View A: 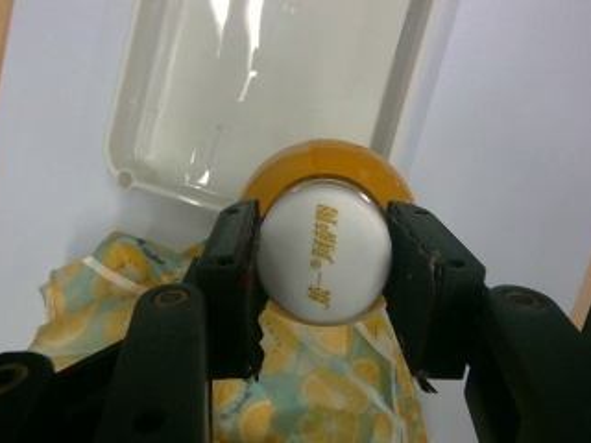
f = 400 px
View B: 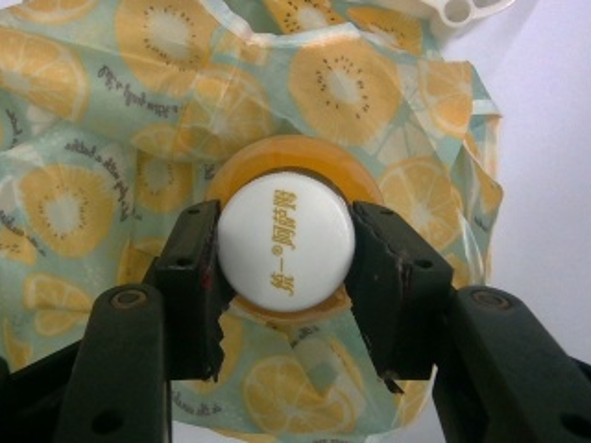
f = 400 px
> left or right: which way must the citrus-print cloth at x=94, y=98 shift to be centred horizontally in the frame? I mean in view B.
right
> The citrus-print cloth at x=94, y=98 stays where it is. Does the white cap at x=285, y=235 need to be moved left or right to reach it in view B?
left
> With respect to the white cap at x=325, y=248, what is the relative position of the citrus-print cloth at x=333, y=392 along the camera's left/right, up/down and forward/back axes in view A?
right: 0.9 inches, then down: 4.1 inches, then forward: 6.7 inches
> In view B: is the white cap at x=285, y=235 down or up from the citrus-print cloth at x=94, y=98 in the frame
down
